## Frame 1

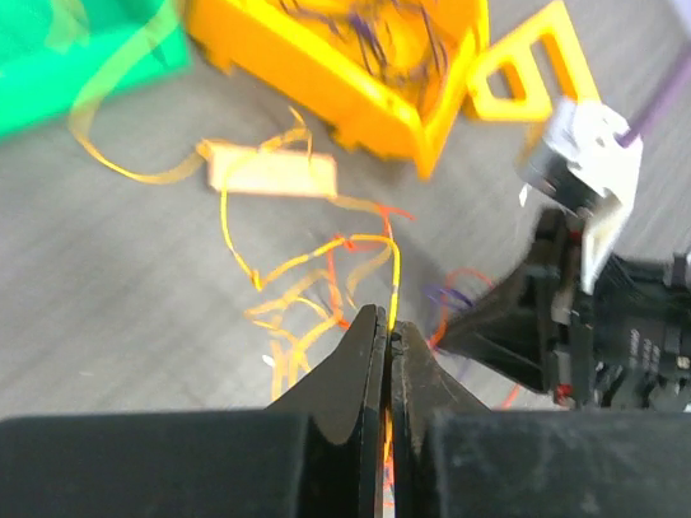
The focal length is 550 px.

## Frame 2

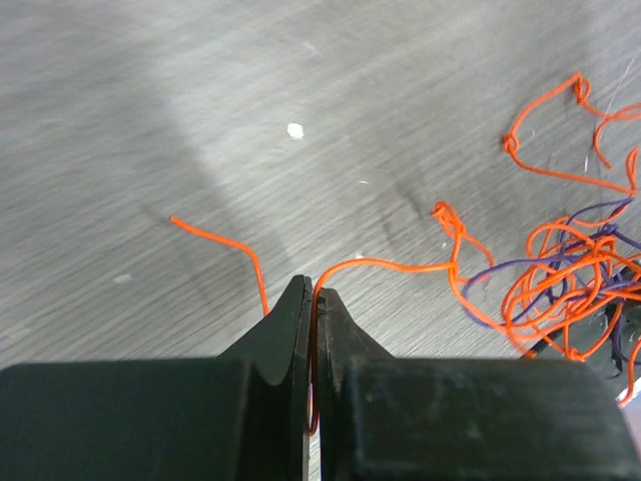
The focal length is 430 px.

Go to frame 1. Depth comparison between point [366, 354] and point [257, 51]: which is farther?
point [257, 51]
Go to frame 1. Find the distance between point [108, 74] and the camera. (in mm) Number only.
287
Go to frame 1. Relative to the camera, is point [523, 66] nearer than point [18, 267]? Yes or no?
No
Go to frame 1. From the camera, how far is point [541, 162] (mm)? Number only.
218
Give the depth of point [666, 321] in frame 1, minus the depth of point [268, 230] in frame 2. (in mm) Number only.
71
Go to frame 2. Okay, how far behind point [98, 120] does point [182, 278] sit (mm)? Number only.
25
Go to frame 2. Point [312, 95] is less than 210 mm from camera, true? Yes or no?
Yes
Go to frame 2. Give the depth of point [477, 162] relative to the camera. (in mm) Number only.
210
